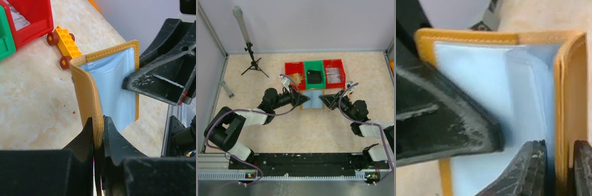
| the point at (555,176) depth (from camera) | 12.9 cm. |
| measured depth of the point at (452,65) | 20.8 cm. |
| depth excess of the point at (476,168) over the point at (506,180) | 10.8 cm. |
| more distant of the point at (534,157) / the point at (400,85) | The point at (400,85). |
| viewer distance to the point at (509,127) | 19.3 cm. |
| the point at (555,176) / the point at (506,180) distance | 2.8 cm. |
